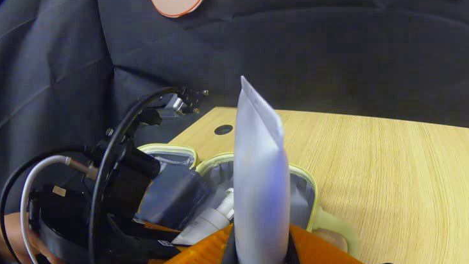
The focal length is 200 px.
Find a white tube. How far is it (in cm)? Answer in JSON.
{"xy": [260, 181], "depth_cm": 9.2}
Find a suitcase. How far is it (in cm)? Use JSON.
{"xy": [306, 188], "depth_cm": 27.3}
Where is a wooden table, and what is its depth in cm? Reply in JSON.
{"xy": [421, 188], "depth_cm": 25.1}
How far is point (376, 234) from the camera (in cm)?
21.8
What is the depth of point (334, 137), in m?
0.428
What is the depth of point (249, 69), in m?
0.483
